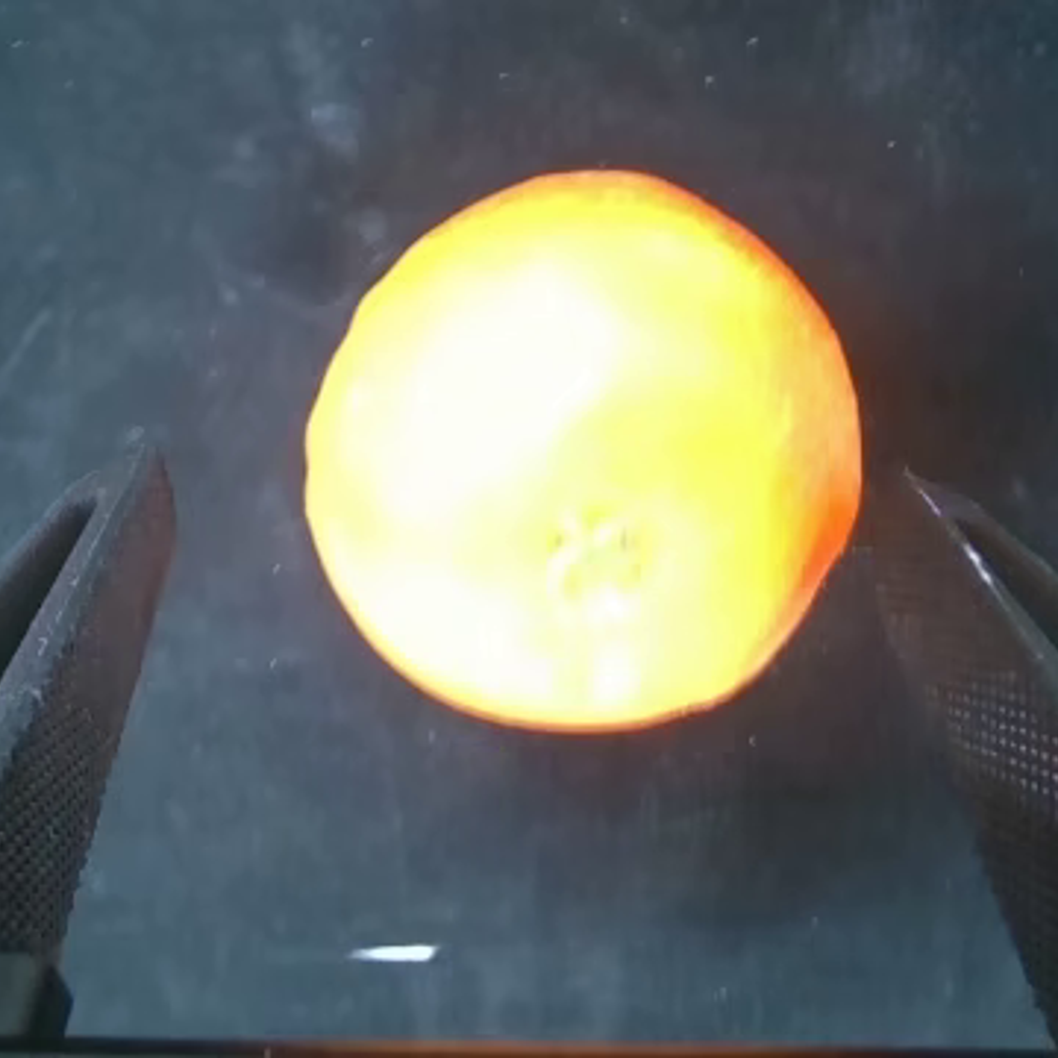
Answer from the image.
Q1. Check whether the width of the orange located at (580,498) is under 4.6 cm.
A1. no

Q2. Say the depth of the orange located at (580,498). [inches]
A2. Close to 4.2 in.

